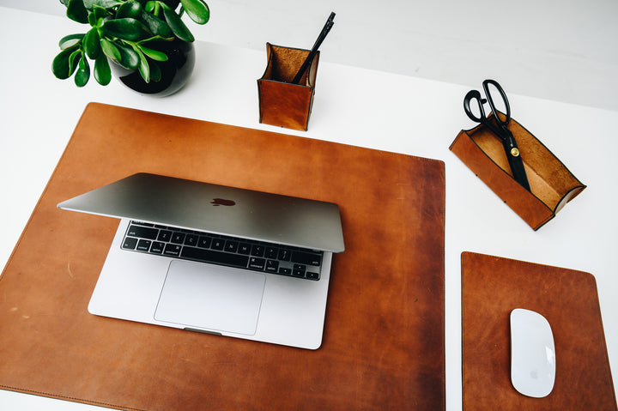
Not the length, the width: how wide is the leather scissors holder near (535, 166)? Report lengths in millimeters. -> 92 millimeters.
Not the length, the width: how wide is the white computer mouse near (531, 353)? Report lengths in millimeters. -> 51 millimeters.
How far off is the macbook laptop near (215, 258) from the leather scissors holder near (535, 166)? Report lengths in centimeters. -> 45.3 centimeters.
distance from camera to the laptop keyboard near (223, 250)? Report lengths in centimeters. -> 44.9 centimeters.
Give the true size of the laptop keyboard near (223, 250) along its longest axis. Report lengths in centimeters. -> 23.2 centimeters.
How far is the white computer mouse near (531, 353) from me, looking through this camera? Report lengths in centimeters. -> 44.5 centimeters.
